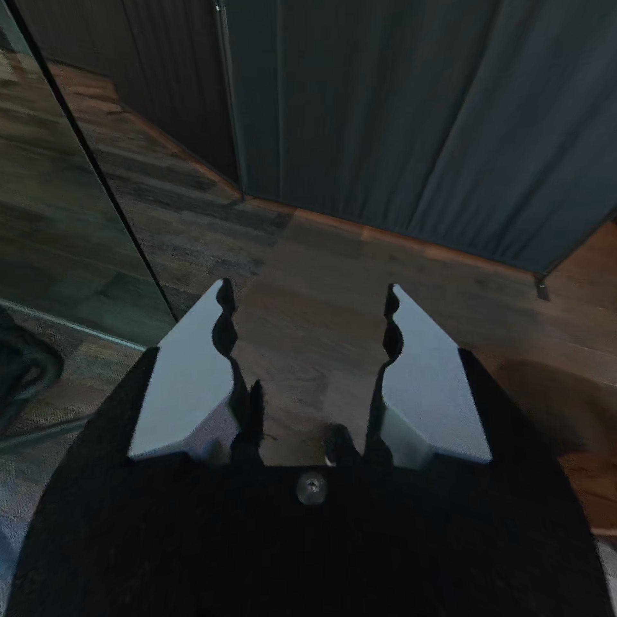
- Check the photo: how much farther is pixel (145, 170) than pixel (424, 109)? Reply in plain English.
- Pixel (145, 170) is 0.706 metres farther back.
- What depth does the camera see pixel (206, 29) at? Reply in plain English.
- It's roughly 1.141 metres from the lens.
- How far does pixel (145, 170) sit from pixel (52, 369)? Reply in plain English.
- I get 1.777 metres.
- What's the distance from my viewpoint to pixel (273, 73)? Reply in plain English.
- Its depth is about 1.144 metres.
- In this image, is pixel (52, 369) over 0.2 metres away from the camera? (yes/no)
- Yes
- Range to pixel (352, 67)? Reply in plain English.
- Roughly 1.054 metres from the viewpoint.
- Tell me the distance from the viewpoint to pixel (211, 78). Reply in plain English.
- Roughly 1.293 metres.
